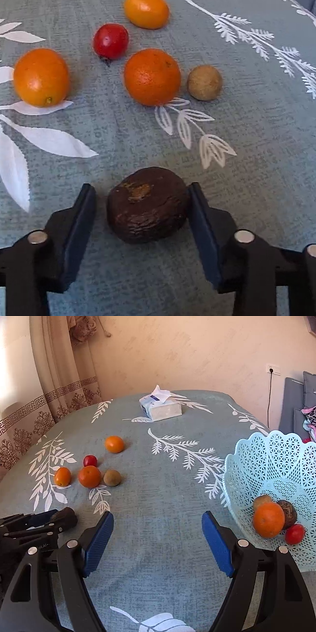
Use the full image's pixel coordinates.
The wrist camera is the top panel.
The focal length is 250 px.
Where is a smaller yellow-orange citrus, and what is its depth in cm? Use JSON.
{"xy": [146, 9], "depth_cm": 21.2}
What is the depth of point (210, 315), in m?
0.092
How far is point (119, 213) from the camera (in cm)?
10.4
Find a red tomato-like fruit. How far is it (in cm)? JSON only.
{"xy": [111, 41], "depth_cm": 17.8}
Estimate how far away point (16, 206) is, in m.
0.114
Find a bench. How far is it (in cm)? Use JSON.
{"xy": [263, 182], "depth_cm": 14.7}
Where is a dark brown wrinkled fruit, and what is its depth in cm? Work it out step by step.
Location: (146, 204)
Endpoints: (106, 213), (189, 196)
Size in pixels = √((189 - 106)² + (213 - 196)²) = 85 px
True size ≈ 3.9 cm
Distance = focal length × true size / size in pixels = 250 × 3.9 / 85 = 11.5 cm
